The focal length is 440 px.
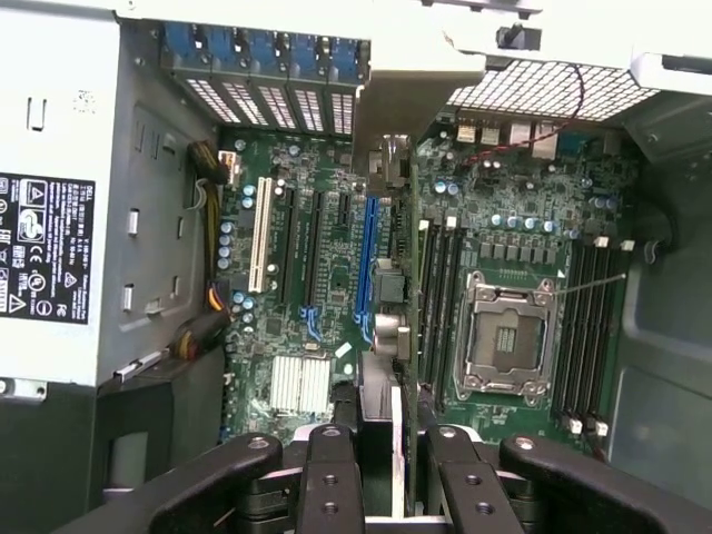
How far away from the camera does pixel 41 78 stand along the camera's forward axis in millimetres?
189

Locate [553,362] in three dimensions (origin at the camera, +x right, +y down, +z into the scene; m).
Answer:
(0.158, 0.071, 0.346)

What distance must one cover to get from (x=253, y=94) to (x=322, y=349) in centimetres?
19.0

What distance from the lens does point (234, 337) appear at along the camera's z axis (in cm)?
34.0

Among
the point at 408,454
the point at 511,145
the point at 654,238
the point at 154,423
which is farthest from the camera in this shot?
the point at 654,238

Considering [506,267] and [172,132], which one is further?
[506,267]

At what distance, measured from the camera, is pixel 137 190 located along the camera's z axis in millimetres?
221

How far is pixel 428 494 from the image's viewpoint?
102mm

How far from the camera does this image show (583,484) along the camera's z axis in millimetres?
87

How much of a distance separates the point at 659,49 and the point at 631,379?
0.779ft

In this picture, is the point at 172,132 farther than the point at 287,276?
No

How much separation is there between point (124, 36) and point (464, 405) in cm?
32.3

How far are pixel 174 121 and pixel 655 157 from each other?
12.01 inches

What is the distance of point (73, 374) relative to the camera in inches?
7.76

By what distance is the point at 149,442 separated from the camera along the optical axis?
221 millimetres

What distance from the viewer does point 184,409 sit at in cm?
24.6

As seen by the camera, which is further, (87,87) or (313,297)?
(313,297)

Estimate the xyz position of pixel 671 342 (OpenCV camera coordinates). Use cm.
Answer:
(21.6, 4.8, 29.6)

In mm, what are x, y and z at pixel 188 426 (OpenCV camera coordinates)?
(-98, 91, 257)

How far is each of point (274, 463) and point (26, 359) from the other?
0.163 m

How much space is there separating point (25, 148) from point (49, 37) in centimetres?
4.9

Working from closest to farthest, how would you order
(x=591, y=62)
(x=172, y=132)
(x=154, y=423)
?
(x=591, y=62) → (x=154, y=423) → (x=172, y=132)

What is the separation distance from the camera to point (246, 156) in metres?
0.335
